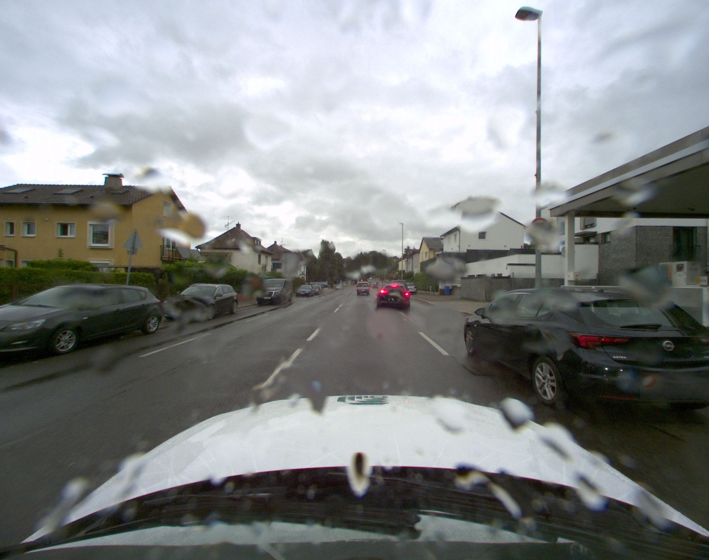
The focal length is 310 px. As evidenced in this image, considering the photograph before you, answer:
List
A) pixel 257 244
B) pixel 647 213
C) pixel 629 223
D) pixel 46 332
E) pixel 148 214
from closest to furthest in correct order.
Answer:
pixel 46 332 < pixel 647 213 < pixel 629 223 < pixel 148 214 < pixel 257 244

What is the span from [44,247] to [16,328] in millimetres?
22897

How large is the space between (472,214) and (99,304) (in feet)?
155

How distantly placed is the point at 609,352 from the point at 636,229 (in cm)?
2208

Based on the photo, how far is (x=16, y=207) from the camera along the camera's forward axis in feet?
74.3

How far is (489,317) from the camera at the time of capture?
5.46 meters

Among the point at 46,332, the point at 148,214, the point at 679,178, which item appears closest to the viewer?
the point at 46,332

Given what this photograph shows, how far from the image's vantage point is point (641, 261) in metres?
18.7

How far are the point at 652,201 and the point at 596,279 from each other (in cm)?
1126

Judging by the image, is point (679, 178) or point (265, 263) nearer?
point (679, 178)

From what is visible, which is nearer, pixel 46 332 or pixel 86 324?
pixel 46 332

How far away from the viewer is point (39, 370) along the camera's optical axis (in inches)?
225

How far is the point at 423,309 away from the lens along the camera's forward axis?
1785 cm

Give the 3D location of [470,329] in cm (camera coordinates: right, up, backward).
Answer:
(246, -104, -651)

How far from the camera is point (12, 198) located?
76.9 feet

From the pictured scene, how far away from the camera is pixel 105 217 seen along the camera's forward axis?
73.8ft

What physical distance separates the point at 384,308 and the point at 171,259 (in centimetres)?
1902

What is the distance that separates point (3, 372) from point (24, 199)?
25.3 metres

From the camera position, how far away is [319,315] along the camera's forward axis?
14801 mm

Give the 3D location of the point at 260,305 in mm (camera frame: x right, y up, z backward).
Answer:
(-7056, -1862, -23258)

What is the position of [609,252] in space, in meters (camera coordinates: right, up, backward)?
(17.48, 1.86, -20.93)

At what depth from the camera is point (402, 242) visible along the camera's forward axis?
4532 centimetres

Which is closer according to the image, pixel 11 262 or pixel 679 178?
pixel 679 178
